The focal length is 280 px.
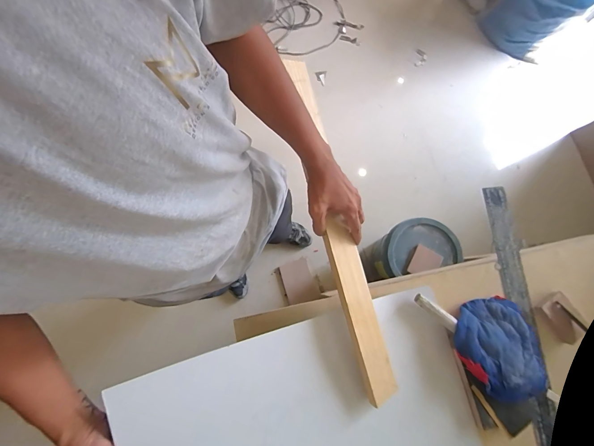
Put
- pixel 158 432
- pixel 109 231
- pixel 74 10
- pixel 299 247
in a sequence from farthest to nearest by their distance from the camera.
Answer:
1. pixel 299 247
2. pixel 158 432
3. pixel 109 231
4. pixel 74 10

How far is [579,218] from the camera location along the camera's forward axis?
1470 millimetres

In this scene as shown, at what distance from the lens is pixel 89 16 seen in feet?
0.462

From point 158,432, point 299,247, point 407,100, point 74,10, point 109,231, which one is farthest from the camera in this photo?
point 407,100

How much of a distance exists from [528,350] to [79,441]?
776 millimetres

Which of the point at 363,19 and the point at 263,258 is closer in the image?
the point at 263,258

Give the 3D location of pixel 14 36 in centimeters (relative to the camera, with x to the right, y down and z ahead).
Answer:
(-12.3, -8.1, 12.2)

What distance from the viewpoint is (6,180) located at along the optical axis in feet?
0.485

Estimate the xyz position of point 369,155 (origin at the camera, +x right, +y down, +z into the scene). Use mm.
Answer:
(401, -376, 1546)

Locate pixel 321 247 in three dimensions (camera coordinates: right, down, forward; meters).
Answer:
(0.120, 0.120, 1.344)

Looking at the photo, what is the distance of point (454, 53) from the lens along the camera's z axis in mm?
1539

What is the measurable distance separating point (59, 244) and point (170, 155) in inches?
3.83

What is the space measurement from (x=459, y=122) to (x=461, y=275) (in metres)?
1.255

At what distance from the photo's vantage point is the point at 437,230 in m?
1.109

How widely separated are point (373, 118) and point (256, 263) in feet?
3.365

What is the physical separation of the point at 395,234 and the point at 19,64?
1097 millimetres

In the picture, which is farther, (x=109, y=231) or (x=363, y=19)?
(x=363, y=19)

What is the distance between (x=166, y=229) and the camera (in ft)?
0.942

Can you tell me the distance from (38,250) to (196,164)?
0.420ft

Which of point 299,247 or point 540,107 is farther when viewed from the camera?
point 540,107

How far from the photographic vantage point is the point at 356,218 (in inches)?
19.05

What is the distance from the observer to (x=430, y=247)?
1.119 m

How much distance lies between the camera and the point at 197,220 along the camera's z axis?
1.000ft
